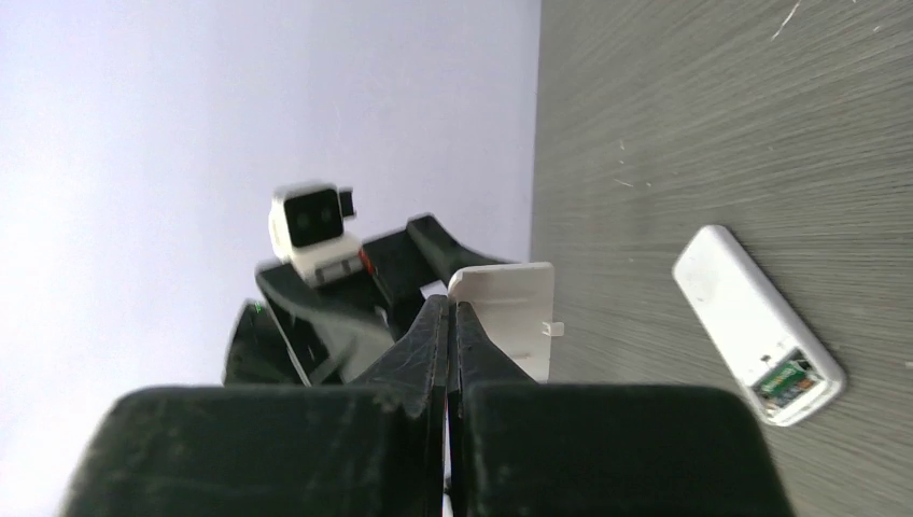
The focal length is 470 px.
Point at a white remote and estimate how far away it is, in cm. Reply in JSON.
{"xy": [790, 377], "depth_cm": 26.5}
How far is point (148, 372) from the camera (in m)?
0.672
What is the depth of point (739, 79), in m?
0.328
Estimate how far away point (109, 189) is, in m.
0.661
